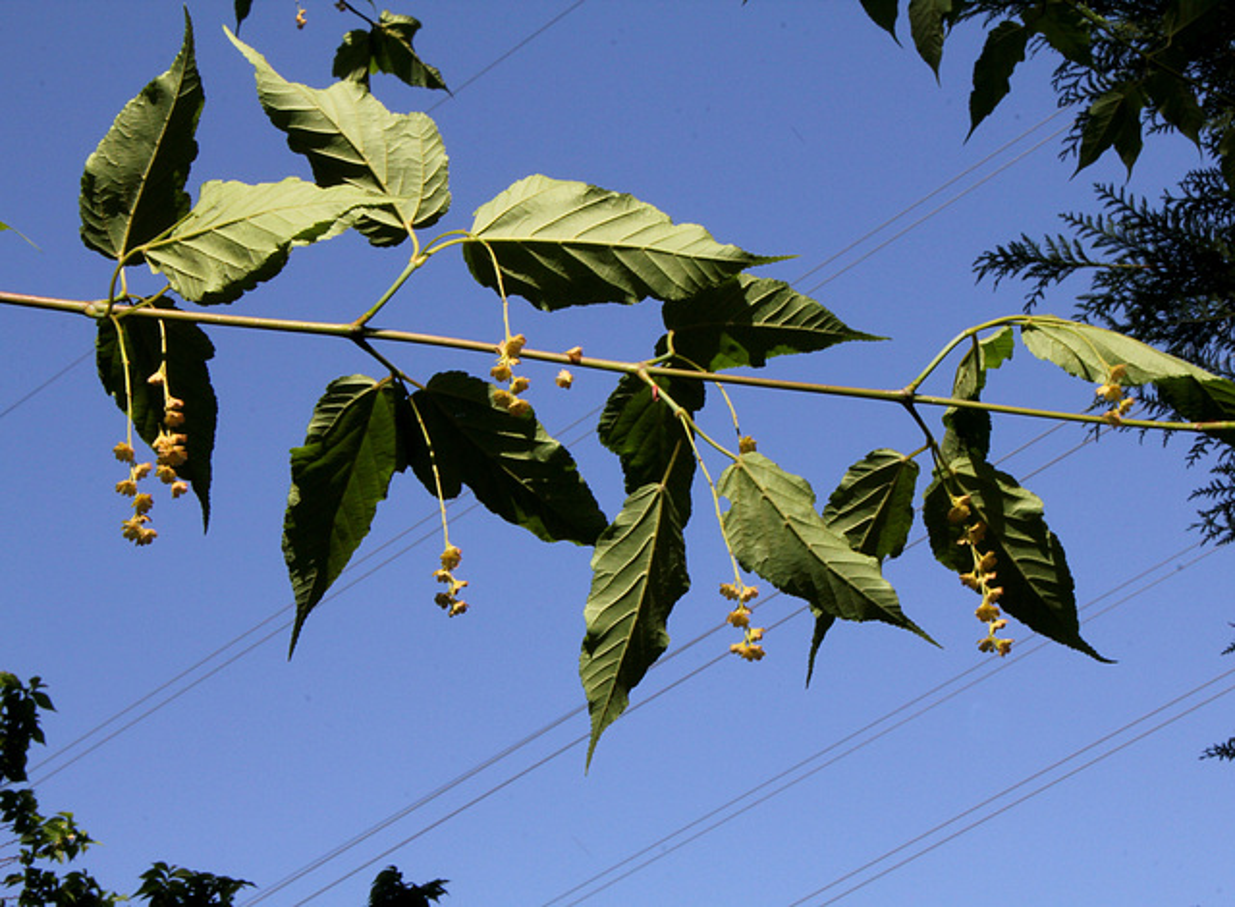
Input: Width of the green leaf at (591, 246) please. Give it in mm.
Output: 34mm
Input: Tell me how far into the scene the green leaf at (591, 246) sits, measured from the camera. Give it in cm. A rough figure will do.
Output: 48cm
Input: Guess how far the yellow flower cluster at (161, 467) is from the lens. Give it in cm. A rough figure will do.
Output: 46cm
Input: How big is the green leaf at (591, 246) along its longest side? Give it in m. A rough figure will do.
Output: 0.09m
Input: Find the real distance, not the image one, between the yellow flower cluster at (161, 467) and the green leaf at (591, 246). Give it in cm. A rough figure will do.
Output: 14cm
